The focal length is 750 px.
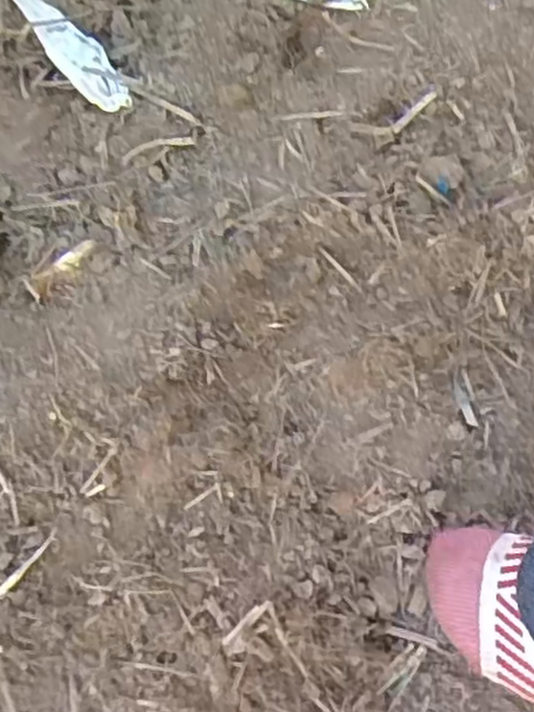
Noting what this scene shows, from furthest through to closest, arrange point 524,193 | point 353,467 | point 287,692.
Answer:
point 524,193 > point 353,467 > point 287,692

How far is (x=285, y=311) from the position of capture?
0.530m

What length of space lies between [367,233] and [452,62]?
15.6 cm

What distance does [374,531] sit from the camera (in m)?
0.496

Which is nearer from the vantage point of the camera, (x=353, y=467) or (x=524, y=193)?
(x=353, y=467)

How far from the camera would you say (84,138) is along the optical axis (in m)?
0.592

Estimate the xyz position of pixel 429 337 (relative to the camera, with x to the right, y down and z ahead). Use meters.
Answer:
(0.113, -0.013, 0.507)

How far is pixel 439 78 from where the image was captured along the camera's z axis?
567 mm

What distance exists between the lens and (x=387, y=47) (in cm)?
58.3

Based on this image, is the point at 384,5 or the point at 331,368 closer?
the point at 331,368

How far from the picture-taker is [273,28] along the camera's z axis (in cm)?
58.6

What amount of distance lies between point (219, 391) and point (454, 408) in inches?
6.43

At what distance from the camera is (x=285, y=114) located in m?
0.577

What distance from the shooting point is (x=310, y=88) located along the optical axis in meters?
0.583

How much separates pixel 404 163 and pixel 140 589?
35.4cm

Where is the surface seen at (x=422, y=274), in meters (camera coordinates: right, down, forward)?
(0.111, -0.058, 0.523)

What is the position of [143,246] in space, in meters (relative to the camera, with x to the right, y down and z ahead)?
(-0.091, -0.081, 0.565)

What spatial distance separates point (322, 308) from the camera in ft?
1.734

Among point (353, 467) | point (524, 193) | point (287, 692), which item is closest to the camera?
point (287, 692)

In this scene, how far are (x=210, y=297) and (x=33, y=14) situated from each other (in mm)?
312

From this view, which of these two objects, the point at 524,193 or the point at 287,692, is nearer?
the point at 287,692

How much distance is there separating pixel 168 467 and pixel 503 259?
0.280m

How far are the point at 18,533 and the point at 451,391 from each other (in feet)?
1.011
